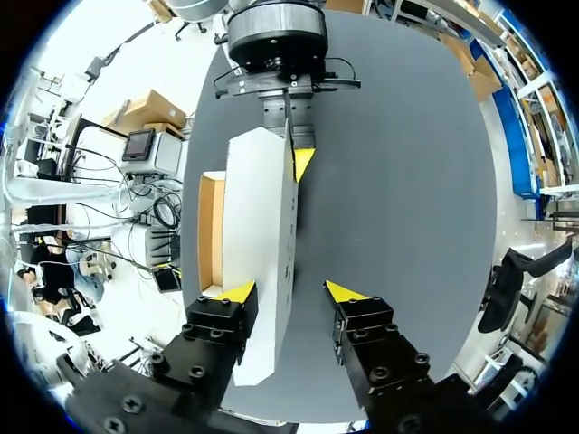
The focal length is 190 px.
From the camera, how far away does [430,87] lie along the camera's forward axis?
0.26m

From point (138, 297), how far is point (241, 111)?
1.83m

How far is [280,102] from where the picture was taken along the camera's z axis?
0.16m

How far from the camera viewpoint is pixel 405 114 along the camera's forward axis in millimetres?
274

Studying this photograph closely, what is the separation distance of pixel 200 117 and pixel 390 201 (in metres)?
0.38

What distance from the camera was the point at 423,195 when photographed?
0.27 metres

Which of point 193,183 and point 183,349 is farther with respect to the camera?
point 193,183

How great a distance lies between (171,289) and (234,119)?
1.27 m

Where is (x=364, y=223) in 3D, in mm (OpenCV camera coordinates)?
(114, 10, 285)

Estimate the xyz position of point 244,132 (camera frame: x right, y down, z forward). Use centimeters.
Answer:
(-8.2, -14.8, 30.2)

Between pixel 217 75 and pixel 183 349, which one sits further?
pixel 217 75

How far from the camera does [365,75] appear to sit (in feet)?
0.92

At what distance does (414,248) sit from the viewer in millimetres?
276

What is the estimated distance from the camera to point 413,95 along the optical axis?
0.27m

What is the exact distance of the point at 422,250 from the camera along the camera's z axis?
274 mm

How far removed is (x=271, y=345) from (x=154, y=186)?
122.7 cm

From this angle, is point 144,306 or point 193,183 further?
point 144,306
